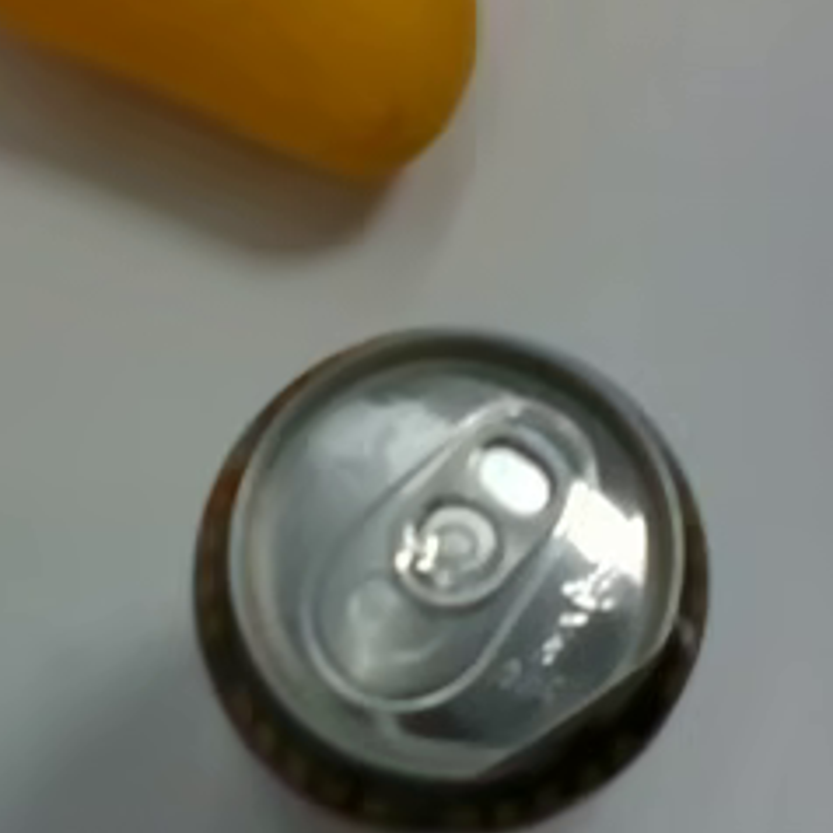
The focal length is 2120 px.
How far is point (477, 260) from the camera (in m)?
0.376
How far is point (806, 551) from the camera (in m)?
0.358
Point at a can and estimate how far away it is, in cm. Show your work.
Location: (449, 540)
Edges: (262, 762), (635, 407)
Apparent span = sqrt((635 - 262)**2 + (762 - 407)**2) = 515 px
Real span ~ 6.1 cm
Depth = focal length * real span / apparent span = 2120 * 6.1 / 515 = 25.1 cm
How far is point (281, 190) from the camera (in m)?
0.382
